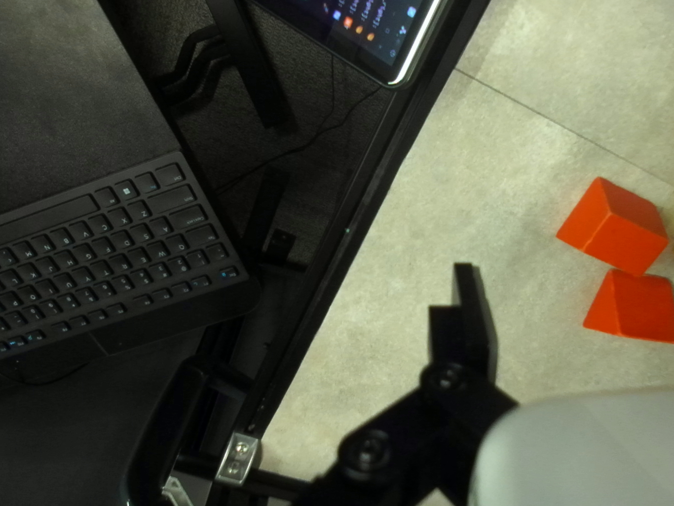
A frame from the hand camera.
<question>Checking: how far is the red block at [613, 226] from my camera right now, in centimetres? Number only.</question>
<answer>26.3</answer>
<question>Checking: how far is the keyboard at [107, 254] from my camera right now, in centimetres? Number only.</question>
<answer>47.1</answer>
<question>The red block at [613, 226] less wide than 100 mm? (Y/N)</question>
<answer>Y.</answer>
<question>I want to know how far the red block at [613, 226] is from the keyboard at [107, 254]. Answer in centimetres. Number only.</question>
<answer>42.5</answer>
